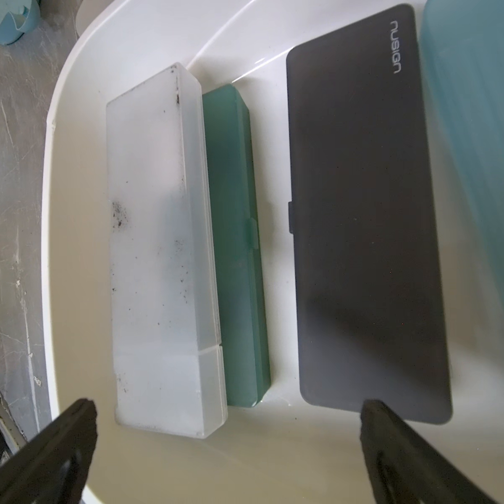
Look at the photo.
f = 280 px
Which half of the photo should I crop off to remove the part of the dark grey case located at (366, 218), left or right?
right
If you were aiming the camera, would you swing it left or right to put the frosted case located at (160, 261) dead centre?
left
